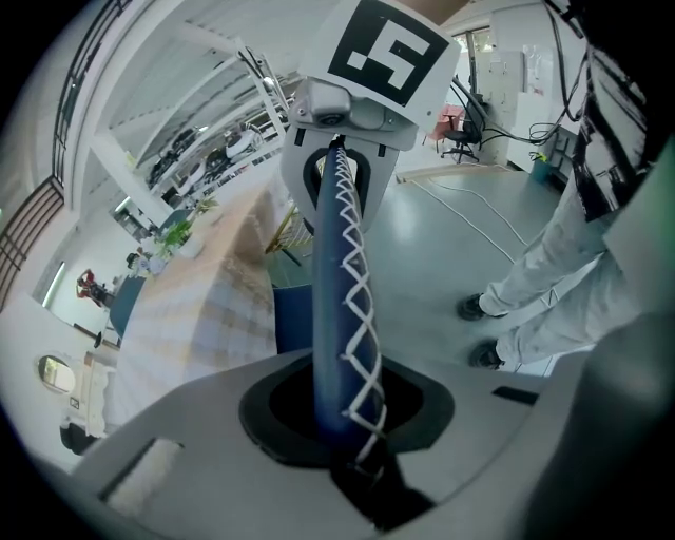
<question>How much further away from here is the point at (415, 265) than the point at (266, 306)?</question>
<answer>56.7cm.</answer>
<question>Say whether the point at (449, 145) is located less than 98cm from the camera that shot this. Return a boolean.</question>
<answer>False</answer>
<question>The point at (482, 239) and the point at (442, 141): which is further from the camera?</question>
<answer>The point at (442, 141).</answer>
